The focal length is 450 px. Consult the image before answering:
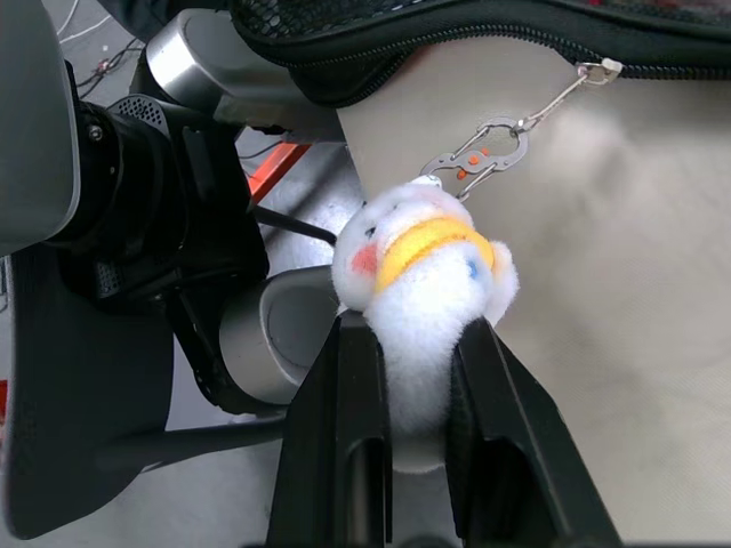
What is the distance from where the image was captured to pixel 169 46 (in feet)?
1.04

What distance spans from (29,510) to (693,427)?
327 mm

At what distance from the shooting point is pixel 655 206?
4.87 inches

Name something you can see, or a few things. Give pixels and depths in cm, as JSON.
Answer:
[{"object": "fluffy zipper charm", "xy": [427, 287], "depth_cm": 7.5}]

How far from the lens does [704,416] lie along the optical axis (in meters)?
0.11

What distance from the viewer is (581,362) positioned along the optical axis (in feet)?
0.41

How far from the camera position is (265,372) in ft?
0.96

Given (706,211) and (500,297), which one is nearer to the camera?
(500,297)

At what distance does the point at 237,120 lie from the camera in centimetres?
36.2

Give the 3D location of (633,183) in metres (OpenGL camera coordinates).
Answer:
(0.078, 0.025, -0.126)

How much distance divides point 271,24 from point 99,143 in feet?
0.34

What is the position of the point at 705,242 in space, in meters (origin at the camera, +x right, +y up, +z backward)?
(0.092, 0.008, -0.118)

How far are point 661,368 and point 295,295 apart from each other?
0.23 m

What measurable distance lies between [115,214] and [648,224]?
23.6 cm

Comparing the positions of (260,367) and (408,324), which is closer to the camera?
(408,324)

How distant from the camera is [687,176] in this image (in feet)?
0.41

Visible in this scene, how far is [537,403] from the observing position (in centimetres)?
6.6

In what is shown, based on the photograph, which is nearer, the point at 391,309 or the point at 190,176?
the point at 391,309
